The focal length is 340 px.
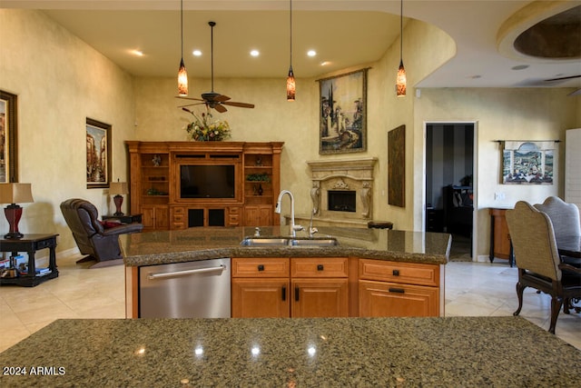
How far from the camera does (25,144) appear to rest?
5.03 metres

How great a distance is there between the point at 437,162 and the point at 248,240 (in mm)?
7001

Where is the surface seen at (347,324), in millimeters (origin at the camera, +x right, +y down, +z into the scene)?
(172, 395, 1041)

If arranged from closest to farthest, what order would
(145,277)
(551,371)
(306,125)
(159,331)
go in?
(551,371) < (159,331) < (145,277) < (306,125)

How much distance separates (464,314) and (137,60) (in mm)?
7587

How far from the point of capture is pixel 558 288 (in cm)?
291

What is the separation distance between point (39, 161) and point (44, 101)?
95 cm

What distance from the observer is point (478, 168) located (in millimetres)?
5773

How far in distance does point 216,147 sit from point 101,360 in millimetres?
7522

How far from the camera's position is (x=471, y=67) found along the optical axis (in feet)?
15.5

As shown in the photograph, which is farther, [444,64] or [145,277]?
[444,64]

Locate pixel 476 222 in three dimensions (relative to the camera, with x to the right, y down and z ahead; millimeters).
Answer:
(3117, 472, 5781)

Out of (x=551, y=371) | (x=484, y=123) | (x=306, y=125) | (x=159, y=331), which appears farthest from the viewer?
(x=306, y=125)

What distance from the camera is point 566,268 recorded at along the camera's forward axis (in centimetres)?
284

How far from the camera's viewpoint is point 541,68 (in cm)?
465

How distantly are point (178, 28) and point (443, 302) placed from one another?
5.90 meters

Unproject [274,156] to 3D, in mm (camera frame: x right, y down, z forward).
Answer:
(-379, -888, 8211)

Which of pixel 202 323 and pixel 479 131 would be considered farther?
pixel 479 131

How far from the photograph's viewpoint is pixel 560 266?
2.88 m

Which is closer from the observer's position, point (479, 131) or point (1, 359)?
point (1, 359)

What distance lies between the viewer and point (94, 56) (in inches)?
268

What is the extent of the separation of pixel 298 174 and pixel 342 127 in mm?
1585

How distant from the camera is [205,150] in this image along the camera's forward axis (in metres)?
8.09
